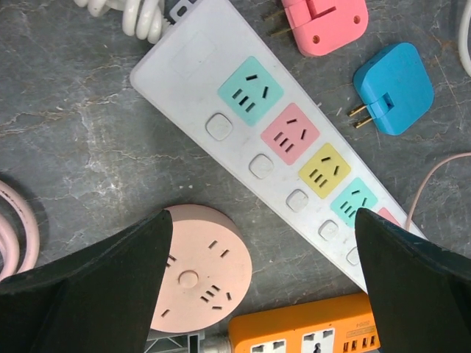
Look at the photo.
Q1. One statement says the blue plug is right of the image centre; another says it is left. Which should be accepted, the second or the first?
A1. The first

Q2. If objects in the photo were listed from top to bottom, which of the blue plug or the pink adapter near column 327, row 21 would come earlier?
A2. The pink adapter

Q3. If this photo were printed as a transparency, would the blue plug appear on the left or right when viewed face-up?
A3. Right

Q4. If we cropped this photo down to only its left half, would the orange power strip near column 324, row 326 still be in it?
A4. No

